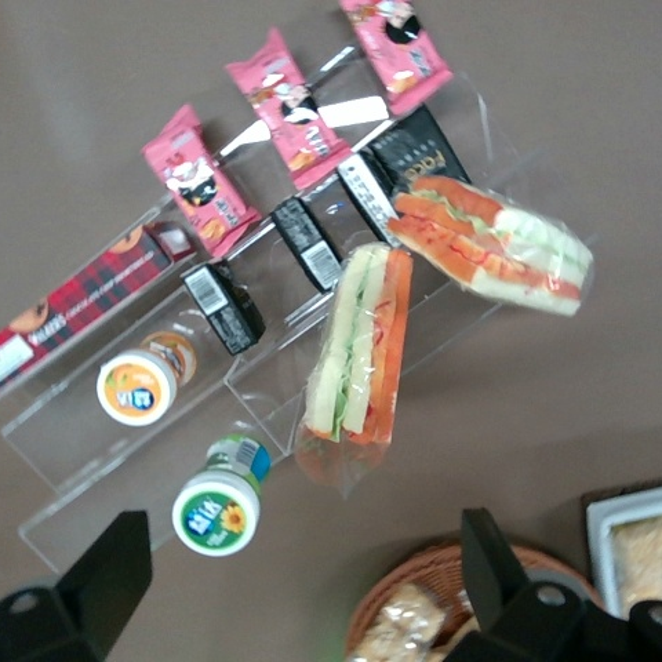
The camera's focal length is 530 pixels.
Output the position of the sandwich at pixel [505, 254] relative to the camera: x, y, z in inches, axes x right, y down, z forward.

[3.4, -1.6, 11.2]

